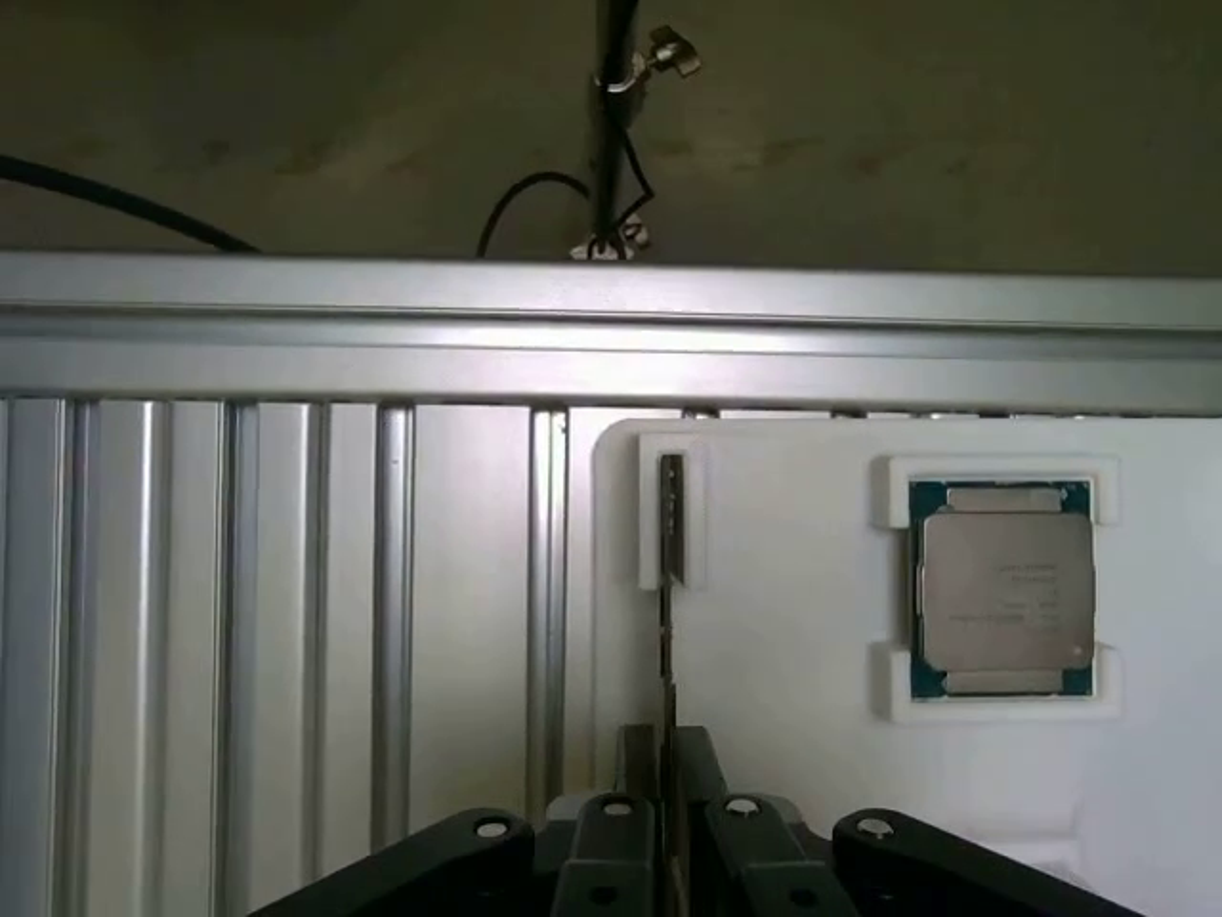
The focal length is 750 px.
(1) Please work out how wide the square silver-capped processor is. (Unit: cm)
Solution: 4.3
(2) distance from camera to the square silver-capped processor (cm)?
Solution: 17.9
